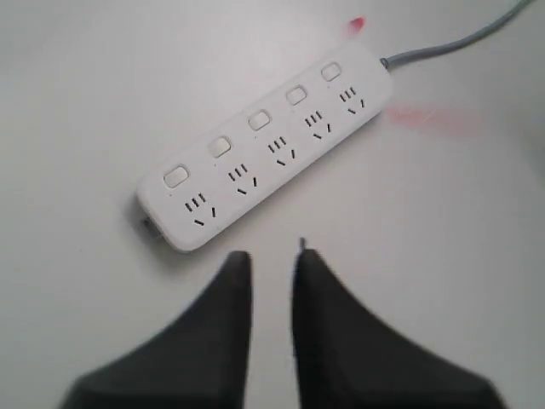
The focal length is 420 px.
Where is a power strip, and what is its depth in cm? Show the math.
Position in the image: (239, 162)
Endpoints: (243, 110), (292, 176)
Size in the image = sqrt((292 - 243)^2 + (176 - 110)^2) = 82 px
True size ≈ 7.0 cm
Distance = focal length * true size / size in the image = 420 * 7.0 / 82 = 35.9 cm
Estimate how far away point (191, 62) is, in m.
0.383
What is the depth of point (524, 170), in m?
0.454
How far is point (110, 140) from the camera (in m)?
0.350
